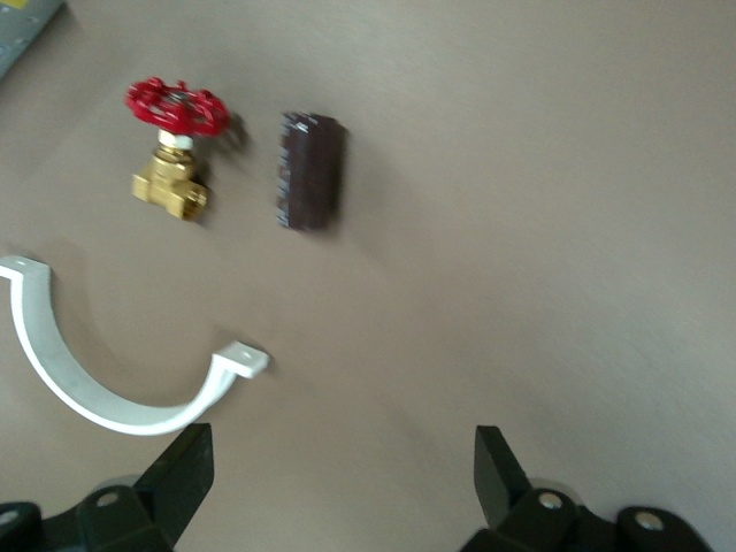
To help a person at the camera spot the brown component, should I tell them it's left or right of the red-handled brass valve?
right
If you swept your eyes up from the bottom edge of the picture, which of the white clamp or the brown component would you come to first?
the white clamp
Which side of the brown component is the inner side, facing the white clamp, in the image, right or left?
left
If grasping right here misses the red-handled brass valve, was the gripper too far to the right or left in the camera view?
right
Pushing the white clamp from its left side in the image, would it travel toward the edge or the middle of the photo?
the middle
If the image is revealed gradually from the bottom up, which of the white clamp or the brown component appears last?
the brown component
